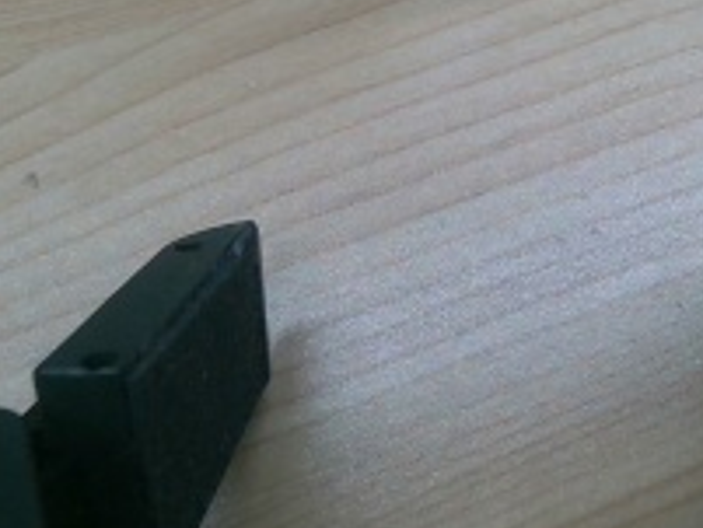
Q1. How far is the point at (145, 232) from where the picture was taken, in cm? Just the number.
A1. 16.5

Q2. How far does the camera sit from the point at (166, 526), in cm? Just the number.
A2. 8.8

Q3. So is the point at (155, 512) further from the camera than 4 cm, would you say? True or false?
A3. true

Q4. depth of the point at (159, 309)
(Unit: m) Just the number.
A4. 0.092

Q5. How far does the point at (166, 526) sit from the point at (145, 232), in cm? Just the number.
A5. 8.8

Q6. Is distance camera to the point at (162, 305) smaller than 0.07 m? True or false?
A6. false

